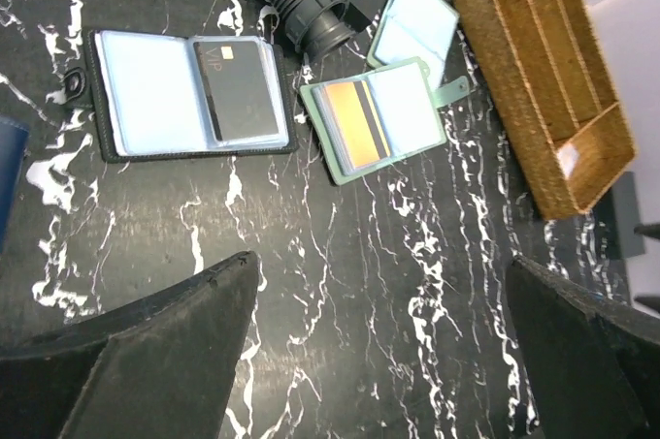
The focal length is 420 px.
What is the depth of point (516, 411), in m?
0.551
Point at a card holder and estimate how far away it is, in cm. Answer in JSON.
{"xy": [86, 89], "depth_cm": 30.8}
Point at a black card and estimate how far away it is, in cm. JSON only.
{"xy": [235, 84], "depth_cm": 36.0}
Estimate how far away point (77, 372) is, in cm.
6.3
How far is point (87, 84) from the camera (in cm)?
30.9
